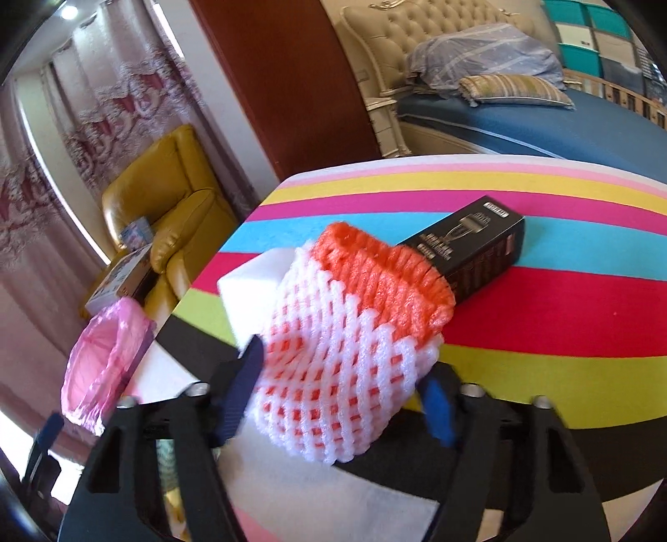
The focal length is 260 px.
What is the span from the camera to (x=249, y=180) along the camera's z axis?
1.476 m

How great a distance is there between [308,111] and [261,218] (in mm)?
320

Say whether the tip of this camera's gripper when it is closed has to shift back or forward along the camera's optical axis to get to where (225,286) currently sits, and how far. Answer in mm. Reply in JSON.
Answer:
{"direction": "forward", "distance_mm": 29}

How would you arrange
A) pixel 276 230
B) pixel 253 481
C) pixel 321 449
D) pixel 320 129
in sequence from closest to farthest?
pixel 321 449 → pixel 253 481 → pixel 276 230 → pixel 320 129

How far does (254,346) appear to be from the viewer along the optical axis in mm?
96

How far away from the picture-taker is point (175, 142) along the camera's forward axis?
1082 millimetres

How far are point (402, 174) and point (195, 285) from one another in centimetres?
29.3

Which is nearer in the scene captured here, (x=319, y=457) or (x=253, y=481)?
(x=319, y=457)

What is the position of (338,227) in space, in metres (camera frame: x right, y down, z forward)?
(0.001, -0.021, 0.112)

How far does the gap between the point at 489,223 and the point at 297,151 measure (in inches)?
20.25

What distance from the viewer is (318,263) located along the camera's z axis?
0.109 meters

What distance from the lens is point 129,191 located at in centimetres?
106.1

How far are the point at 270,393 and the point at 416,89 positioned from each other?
1.759m

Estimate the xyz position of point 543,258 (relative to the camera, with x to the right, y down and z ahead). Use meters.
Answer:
(0.152, -0.013, 0.144)

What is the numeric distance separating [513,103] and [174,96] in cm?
178.3

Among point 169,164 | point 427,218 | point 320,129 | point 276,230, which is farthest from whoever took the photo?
point 169,164

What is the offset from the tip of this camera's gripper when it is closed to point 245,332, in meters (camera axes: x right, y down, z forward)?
(-0.060, 0.000, 0.028)

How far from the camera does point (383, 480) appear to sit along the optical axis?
0.097 m

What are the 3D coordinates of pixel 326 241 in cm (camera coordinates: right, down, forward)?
(-0.4, -1.5, 11.0)

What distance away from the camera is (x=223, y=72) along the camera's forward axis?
0.397 meters

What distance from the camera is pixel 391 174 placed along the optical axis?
0.296m

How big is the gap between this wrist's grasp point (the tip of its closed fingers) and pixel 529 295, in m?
0.126

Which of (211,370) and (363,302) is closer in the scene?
(363,302)

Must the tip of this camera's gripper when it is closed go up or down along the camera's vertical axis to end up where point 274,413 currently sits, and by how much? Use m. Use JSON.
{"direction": "down", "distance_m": 0.020}

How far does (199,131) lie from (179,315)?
4.785 ft

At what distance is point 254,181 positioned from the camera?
1355 mm
